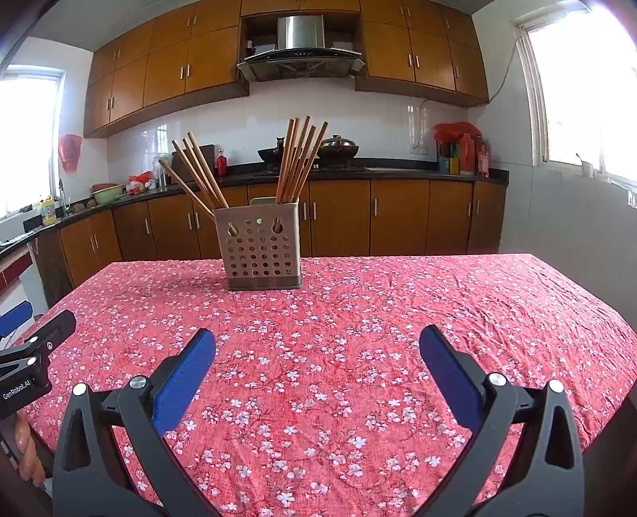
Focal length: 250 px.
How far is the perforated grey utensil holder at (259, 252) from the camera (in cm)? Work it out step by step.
Actual size ≈ 13.1 cm
Opposite edges: (219, 246), (299, 242)
Size in the image = √((299 − 219)² + (246 − 242)²) = 80 px
Depth = focal length × actual size / size in the image = 250 × 13.1 / 80 = 40.9 cm
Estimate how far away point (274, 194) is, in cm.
145.8
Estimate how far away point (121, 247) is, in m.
1.512
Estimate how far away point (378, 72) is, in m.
1.360
